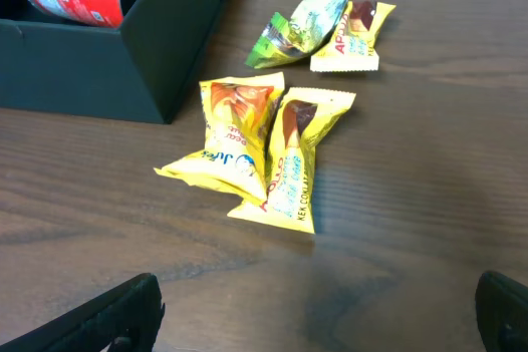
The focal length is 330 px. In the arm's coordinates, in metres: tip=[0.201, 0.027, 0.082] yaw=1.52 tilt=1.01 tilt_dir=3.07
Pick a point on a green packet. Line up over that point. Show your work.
Green packet: pixel (290, 38)
Spot straight below the gripper: (308, 341)
Error right in the image ≈ -0.018 m
Error up in the image ≈ 0.211 m
Image right, in the arm's axes = (cos(yaw), sin(yaw)) = (cos(1.52), sin(1.52)) = (0.051, 0.999)
Image up, in the arm's axes = (-sin(yaw), cos(yaw)) = (-0.999, 0.051)
Move = error right × image right + error up × image up = -0.018 × (0.051, 0.999) + 0.211 × (-0.999, 0.051) = (-0.212, -0.007) m
Target = tip + move = (0.201, 0.027) + (-0.212, -0.007) = (-0.011, 0.020) m
Distance to move = √((-0.212)² + (-0.007)²) = 0.212 m
Lined up to begin with (within 0.02 m)? 0.212 ≥ 0.02, so no
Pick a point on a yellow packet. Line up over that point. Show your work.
Yellow packet: pixel (312, 106)
Spot straight below the gripper: (308, 341)
Error right in the image ≈ 0.000 m
Error up in the image ≈ 0.140 m
Image right, in the arm's axes = (cos(yaw), sin(yaw)) = (cos(1.52), sin(1.52)) = (0.051, 0.999)
Image up, in the arm's axes = (-sin(yaw), cos(yaw)) = (-0.999, 0.051)
Move = error right × image right + error up × image up = 0.000 × (0.051, 0.999) + 0.140 × (-0.999, 0.051) = (-0.140, 0.007) m
Target = tip + move = (0.201, 0.027) + (-0.140, 0.007) = (0.061, 0.034) m
Distance to move = √((-0.140)² + 0.007²) = 0.140 m
Lined up to begin with (within 0.02 m)? 0.140 ≥ 0.02, so no
